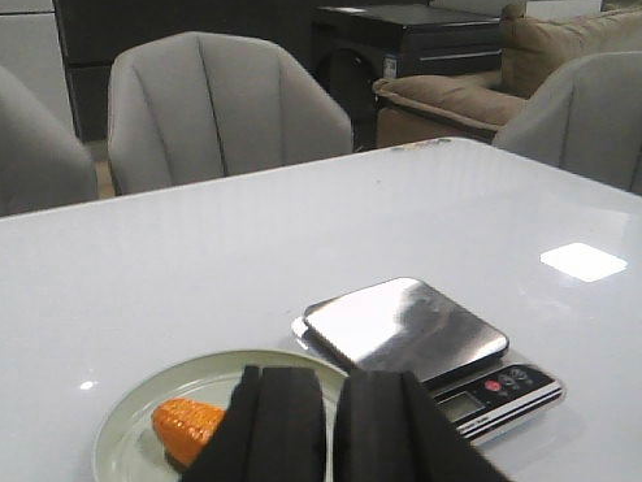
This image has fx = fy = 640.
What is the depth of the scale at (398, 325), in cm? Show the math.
Physical size ~ 19.9 cm
Opposite edges: (335, 297), (536, 412)
Apparent size = sqrt((536 - 335)**2 + (412 - 297)**2) = 232 px
Depth = focal length * physical size / apparent size = 640 * 19.9 / 232 = 54.9 cm
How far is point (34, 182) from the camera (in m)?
1.041
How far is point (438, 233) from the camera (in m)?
0.814
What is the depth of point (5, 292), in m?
0.663
